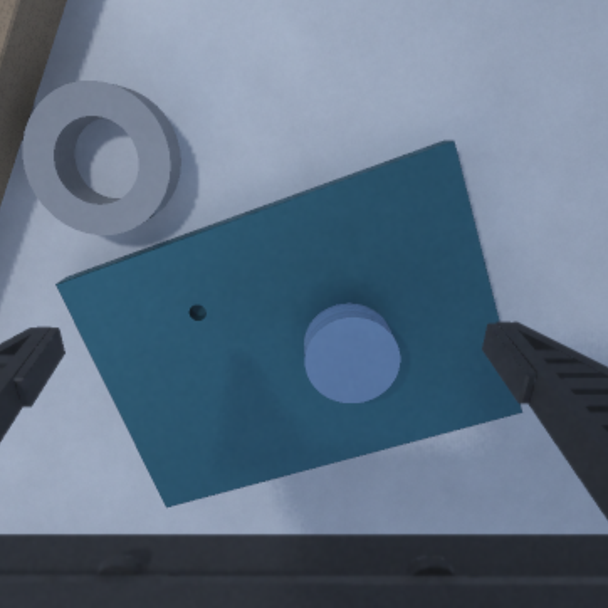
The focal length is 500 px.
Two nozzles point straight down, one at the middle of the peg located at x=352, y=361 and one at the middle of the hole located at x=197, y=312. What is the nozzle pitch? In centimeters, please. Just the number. 6.4
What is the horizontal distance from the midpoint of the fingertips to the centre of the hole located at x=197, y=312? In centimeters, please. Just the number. 4.3
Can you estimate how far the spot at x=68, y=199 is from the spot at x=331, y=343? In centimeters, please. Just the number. 11.4
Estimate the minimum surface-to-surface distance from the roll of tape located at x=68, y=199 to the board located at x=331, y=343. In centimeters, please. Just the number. 1.1
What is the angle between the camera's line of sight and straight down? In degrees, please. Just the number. 19
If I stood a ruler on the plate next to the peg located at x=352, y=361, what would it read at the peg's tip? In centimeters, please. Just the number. 1.6
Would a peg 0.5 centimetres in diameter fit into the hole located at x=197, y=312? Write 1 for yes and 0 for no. 1
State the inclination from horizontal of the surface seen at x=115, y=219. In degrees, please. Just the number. 0
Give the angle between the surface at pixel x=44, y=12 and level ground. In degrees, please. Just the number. 90
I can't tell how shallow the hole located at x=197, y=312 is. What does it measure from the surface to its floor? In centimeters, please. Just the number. 0.6
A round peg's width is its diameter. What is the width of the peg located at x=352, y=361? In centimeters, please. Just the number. 3.6
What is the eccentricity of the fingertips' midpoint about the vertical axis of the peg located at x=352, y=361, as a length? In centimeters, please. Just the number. 4.9
